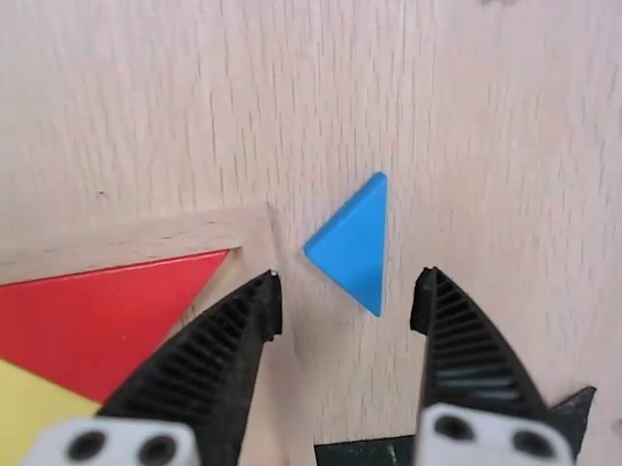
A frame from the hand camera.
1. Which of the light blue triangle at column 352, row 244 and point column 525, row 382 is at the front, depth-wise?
Point column 525, row 382
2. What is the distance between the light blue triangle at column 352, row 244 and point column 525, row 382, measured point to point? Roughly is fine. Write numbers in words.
Seven centimetres
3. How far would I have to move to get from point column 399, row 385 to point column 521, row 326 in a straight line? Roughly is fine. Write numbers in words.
Five centimetres
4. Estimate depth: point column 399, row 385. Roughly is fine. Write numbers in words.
Seventeen centimetres
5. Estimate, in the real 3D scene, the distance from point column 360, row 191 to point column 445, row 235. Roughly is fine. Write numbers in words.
Four centimetres
